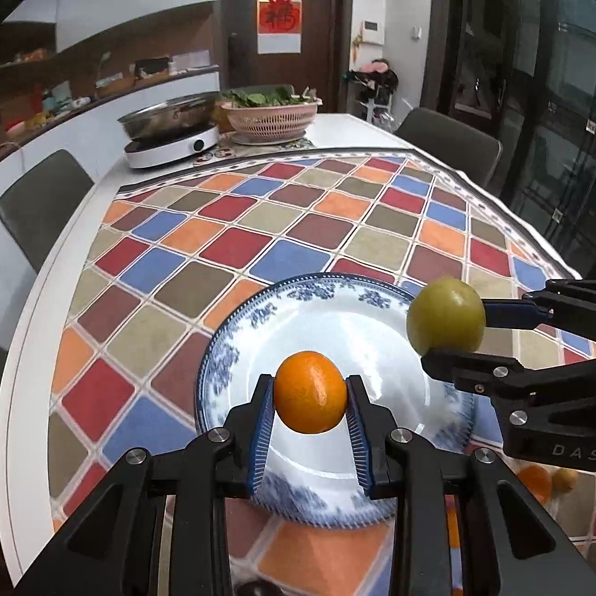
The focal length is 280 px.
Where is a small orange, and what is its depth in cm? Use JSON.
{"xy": [311, 392], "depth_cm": 10.2}
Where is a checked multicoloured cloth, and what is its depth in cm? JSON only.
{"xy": [267, 239], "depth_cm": 33.5}
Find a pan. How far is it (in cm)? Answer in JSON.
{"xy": [171, 133], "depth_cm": 48.7}
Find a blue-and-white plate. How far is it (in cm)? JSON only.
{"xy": [240, 317], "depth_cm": 24.0}
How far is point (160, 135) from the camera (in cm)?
48.3
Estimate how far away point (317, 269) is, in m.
0.300
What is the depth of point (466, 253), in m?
0.334
